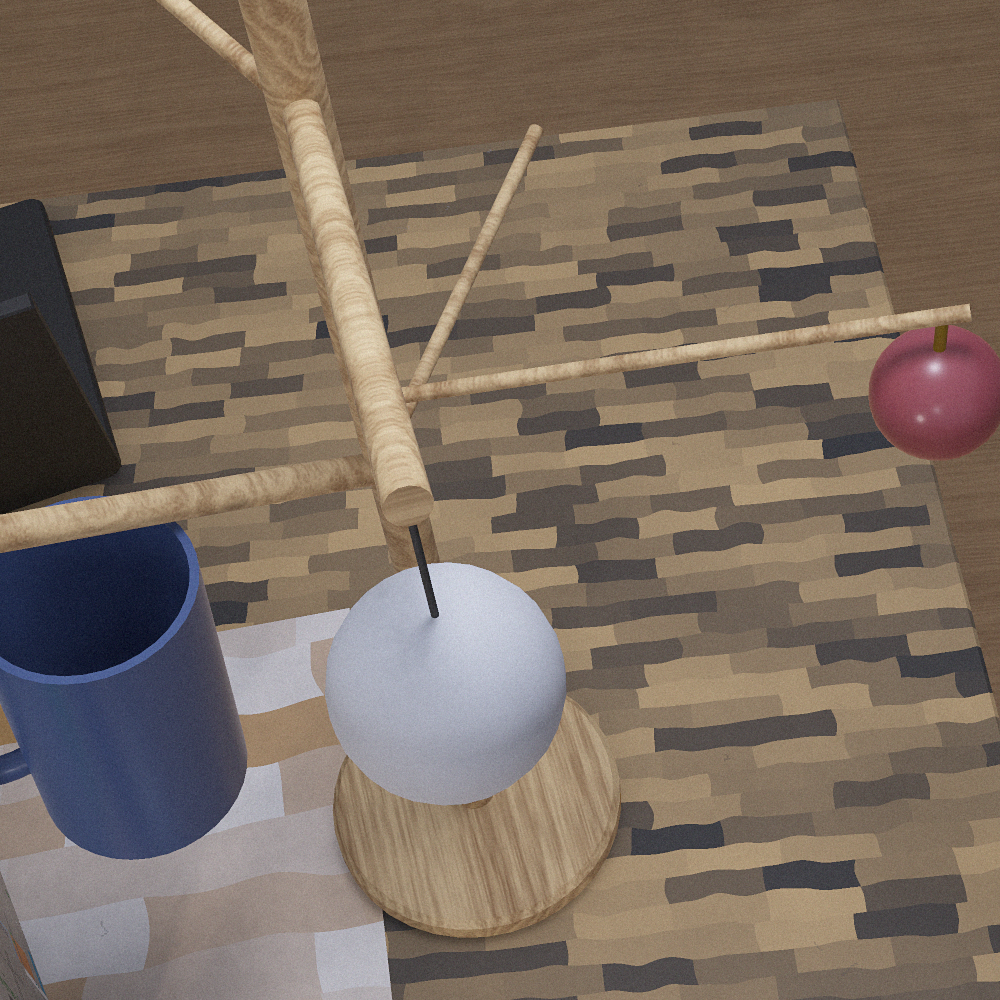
- What distance separates the surface at (x=553, y=865) from the ball located at (x=936, y=394), in millimeters? Number only.
= 313
- How far does the ball located at (x=936, y=394) lie from the point of view of this shot, in millimeters? Number only.
= 561
- Between the surface at (x=699, y=92) and the surface at (x=931, y=262), what's the distance, in millimeters? Number only.
= 359
- The surface at (x=553, y=865): less than 300 millimetres from camera? (yes/no)
= No.
- Less than 150 millimetres between the lens and the surface at (x=372, y=445)? (yes/no)
= No.
- I need to know: is the surface at (x=699, y=92) nearer the camera than the surface at (x=571, y=739) is? (yes/no)
= No.
